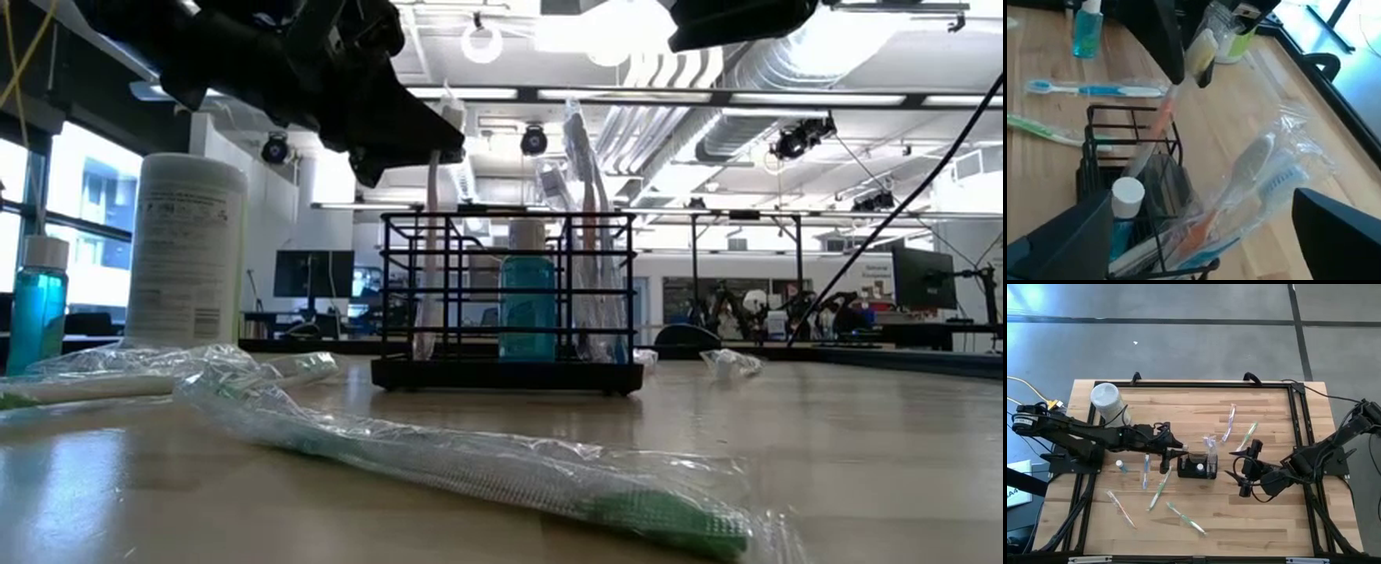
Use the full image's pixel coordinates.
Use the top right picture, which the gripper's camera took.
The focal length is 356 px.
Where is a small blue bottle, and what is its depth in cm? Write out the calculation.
Position in the image: (1087, 33)
Opposite edges: (1075, 24), (1101, 27)
Size in the image = sqrt((1101 - 1075)**2 + (27 - 24)**2) = 26 px
Actual size ~ 3.5 cm
Distance = focal length * actual size / size in the image = 356 * 3.5 / 26 = 47.9 cm
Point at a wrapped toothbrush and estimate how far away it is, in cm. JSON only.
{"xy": [1200, 54], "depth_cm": 24.5}
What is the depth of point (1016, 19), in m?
0.525
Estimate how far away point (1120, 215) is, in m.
0.247
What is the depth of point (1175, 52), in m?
0.241
